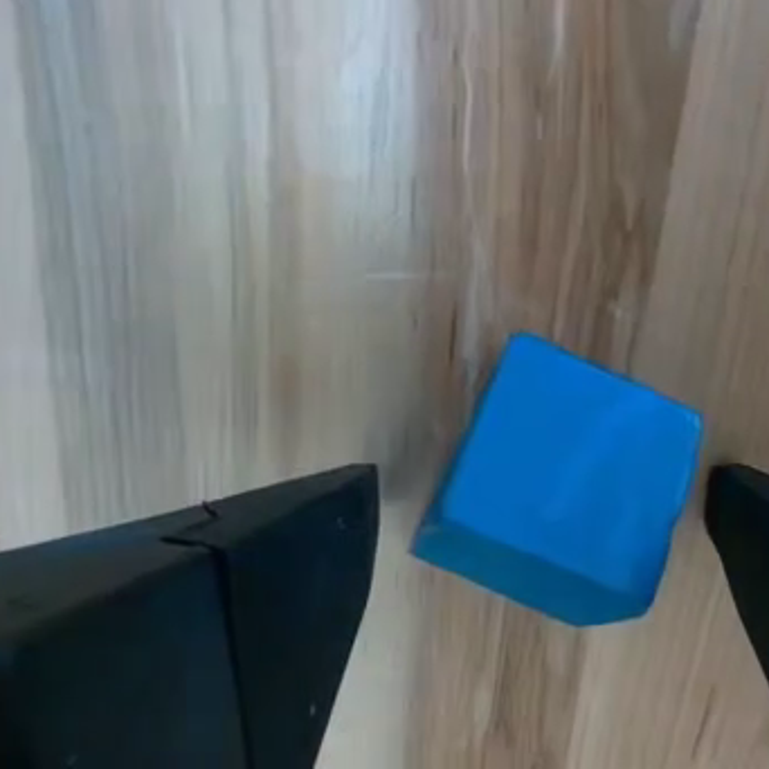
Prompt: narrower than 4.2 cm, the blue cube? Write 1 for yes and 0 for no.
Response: 1

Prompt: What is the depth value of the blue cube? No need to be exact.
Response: Maybe 9 cm.

